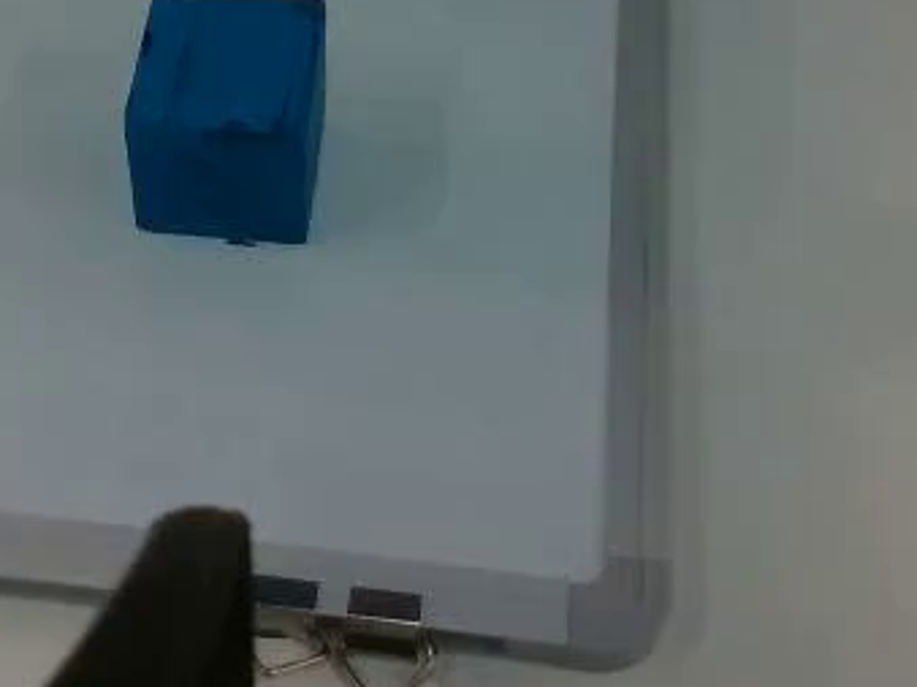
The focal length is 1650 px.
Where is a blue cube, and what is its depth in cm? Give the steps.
Pixel: (226, 104)
Opposite edges: (126, 107), (320, 125)
Span in the image = √((320 - 126)² + (125 - 107)²) = 195 px
Actual span ≈ 5.1 cm
Depth = focal length · actual span / span in the image = 1650 · 5.1 / 195 = 43.2 cm
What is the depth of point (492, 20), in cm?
51.7
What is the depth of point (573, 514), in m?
0.407
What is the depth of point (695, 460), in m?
0.422
